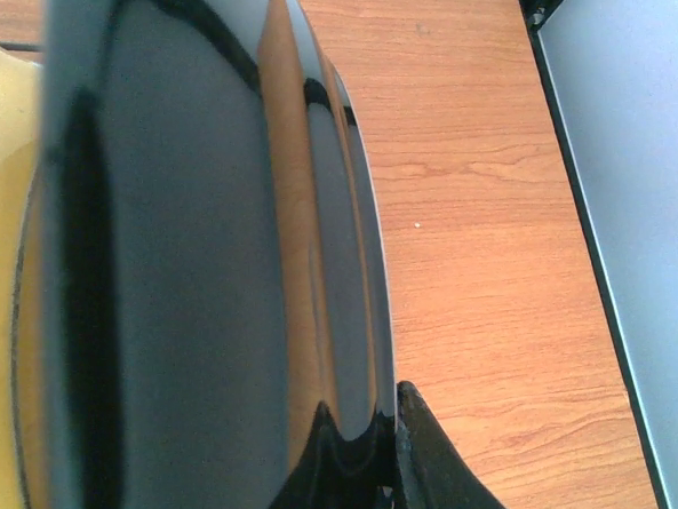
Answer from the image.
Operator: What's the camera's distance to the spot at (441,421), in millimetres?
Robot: The image puts the spot at (441,421) at a depth of 280 mm.
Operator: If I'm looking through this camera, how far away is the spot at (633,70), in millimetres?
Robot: From the lens, the spot at (633,70) is about 353 mm away.
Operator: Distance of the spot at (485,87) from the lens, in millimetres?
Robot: The spot at (485,87) appears at a camera distance of 360 mm.
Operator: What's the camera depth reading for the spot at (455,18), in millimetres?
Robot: In this image, the depth of the spot at (455,18) is roughly 375 mm.
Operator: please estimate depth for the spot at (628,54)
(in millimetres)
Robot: The depth of the spot at (628,54) is 358 mm.
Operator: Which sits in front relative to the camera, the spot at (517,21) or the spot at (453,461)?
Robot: Between the spot at (517,21) and the spot at (453,461), the one more in the foreground is the spot at (453,461).
